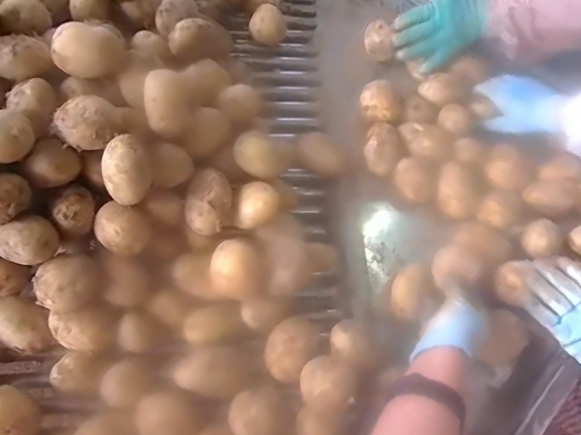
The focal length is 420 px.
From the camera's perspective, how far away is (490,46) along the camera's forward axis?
0.680 m

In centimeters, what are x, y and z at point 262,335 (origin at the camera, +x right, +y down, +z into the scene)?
(-3.5, 14.8, 52.6)

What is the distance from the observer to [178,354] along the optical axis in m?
0.501

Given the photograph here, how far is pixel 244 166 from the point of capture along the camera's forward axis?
538mm

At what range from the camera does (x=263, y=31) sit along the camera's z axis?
2.287 ft

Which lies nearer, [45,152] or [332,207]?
[45,152]

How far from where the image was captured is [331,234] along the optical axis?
61.8cm

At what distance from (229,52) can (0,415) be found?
571 millimetres

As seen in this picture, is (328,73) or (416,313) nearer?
(416,313)

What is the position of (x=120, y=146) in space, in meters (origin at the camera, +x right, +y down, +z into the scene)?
(-0.187, -0.078, 0.458)

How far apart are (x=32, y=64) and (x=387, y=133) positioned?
1.575ft

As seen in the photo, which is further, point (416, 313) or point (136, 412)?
point (416, 313)

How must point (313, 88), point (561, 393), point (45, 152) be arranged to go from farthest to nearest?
point (313, 88) → point (561, 393) → point (45, 152)

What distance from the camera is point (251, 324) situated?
0.518 m

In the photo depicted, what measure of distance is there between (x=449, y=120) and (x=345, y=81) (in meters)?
0.187

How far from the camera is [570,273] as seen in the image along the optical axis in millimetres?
554

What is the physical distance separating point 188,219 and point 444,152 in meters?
0.396

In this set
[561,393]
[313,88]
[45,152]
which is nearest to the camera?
[45,152]

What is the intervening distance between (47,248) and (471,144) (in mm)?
602

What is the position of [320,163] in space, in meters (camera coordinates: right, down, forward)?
(0.047, -0.085, 0.657)

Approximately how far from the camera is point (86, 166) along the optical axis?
0.487 metres

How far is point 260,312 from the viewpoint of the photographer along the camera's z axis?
51.7cm

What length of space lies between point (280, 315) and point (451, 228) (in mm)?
287
